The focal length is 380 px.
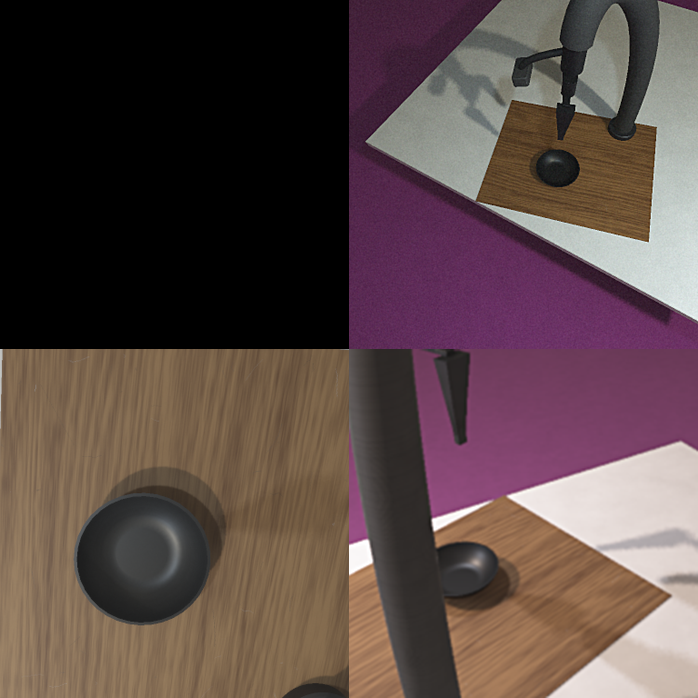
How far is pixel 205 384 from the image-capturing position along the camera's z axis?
1.226ft

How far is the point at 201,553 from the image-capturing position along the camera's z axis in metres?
0.376

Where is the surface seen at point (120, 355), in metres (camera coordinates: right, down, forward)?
(-0.052, -0.160, 0.361)

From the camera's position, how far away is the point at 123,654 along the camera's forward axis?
413 mm

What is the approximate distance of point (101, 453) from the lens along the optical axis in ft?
1.230

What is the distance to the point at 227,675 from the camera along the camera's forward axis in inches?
16.87

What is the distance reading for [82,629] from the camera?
1.326 feet

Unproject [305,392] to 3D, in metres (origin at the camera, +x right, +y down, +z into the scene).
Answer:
(0.125, -0.126, 0.384)

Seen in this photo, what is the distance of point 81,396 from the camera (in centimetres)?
36.4

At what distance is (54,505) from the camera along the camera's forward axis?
37.9cm

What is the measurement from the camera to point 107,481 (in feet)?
1.247
